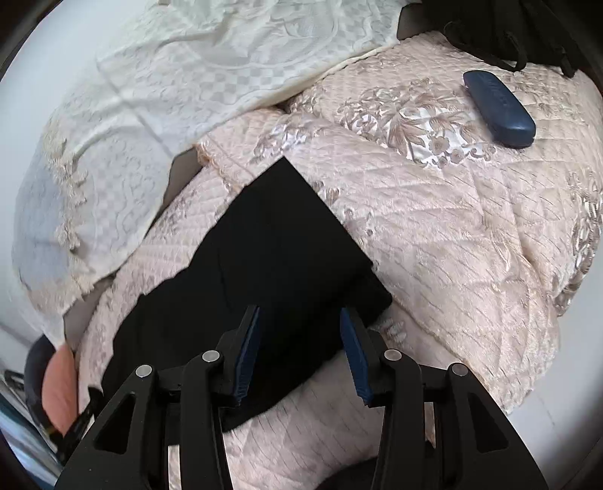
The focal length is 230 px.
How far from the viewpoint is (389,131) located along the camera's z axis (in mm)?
249

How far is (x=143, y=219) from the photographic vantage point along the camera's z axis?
49.6cm

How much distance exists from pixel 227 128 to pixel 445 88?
0.411 metres

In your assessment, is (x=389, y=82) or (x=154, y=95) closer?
(x=389, y=82)

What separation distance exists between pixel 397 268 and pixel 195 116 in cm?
50.5

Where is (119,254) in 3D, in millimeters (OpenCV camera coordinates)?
(-515, 3, 519)

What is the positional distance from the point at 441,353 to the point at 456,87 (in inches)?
13.22

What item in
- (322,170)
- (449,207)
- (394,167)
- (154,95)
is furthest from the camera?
(154,95)

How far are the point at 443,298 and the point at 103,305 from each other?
2.810 ft

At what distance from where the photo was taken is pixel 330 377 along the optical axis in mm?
135

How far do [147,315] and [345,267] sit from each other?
28.7 cm

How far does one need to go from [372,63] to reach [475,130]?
341 mm

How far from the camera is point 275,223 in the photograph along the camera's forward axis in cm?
17.9

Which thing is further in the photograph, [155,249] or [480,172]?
[155,249]

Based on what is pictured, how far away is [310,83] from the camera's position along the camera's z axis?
438 millimetres

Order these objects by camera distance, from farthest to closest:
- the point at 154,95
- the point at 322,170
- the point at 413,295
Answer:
the point at 154,95 → the point at 322,170 → the point at 413,295

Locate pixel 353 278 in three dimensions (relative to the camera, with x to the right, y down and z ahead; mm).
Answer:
(34, 16, 142)

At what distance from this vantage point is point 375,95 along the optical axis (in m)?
0.291

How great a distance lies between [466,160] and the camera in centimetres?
17.0

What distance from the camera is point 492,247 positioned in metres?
0.121

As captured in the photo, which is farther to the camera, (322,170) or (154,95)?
(154,95)

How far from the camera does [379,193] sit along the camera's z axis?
0.185 meters

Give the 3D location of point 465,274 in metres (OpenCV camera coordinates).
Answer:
(0.106, 0.013, 0.120)
